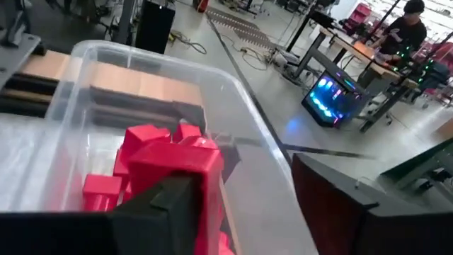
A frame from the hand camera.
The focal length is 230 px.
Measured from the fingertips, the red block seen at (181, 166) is 3.7 centimeters away.
